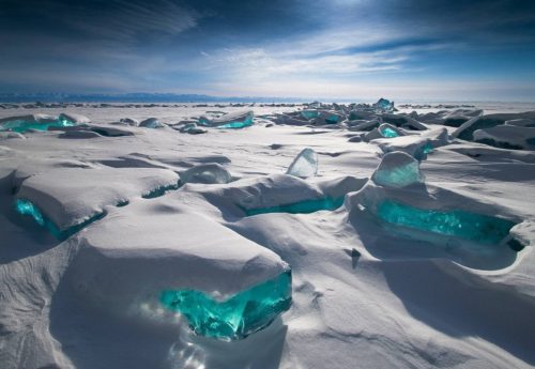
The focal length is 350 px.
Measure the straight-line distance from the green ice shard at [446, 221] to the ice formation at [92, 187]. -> 2.12 metres
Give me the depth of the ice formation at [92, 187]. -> 2.12 metres
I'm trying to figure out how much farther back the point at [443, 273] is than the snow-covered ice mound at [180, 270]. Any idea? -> 0.25 metres
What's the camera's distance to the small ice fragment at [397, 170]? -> 2.36 metres
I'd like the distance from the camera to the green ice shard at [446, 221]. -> 2.10 metres
